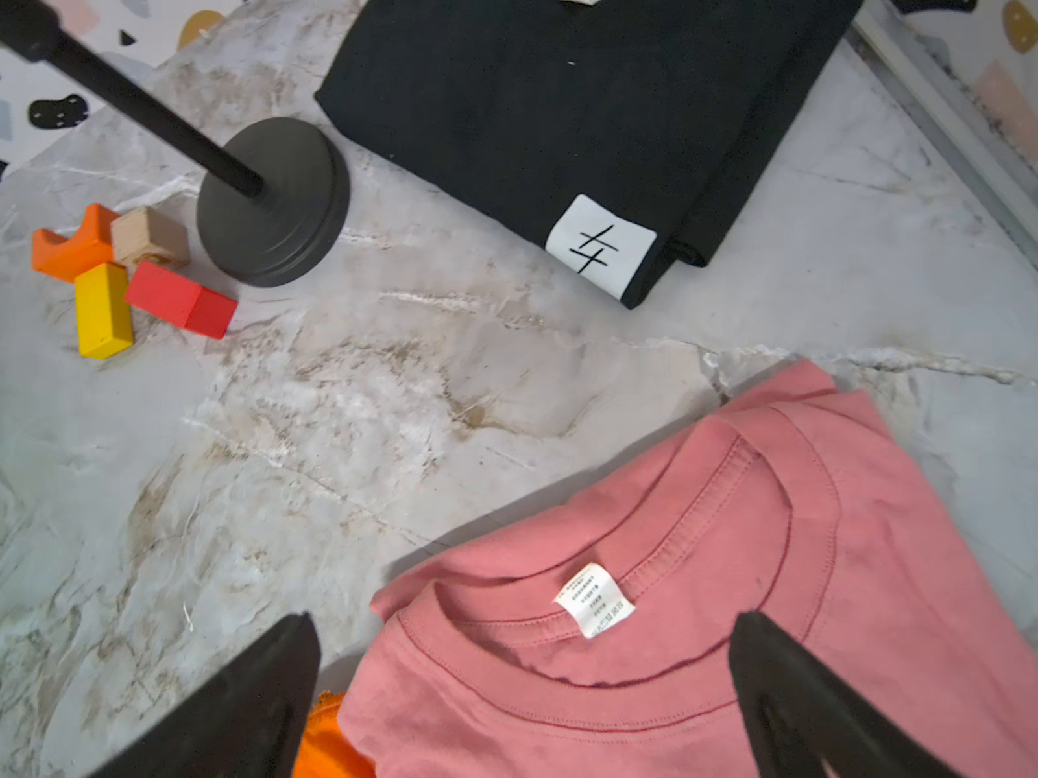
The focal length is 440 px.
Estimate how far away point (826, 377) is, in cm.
20.6
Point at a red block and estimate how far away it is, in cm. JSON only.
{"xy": [178, 301], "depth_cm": 27.6}
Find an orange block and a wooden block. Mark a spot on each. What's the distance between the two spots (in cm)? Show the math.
Orange block: at (65, 257), depth ≈ 30.6 cm
Wooden block: at (104, 317), depth ≈ 30.7 cm
Gap in the image plane ≈ 4.7 cm
Depth gap = 30.7 − 30.6 = 0.1 cm
Distance = √(gap in the image plane² + depth gap²) = √(4.7² + 0.1²) = 4.7 cm
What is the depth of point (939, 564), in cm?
17.6
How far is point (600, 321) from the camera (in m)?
0.247
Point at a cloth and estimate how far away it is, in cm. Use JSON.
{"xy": [779, 511], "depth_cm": 19.5}
